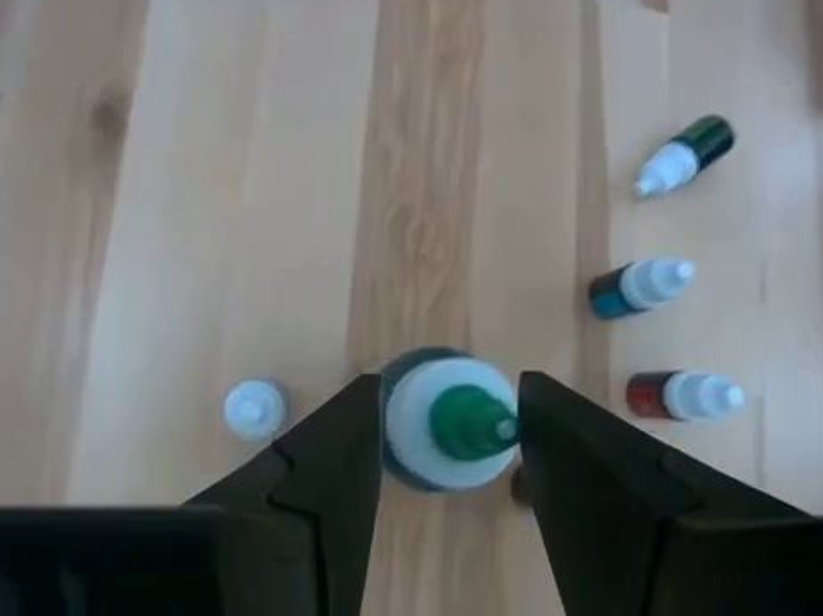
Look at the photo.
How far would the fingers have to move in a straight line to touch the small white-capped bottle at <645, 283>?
About 4.7 inches.

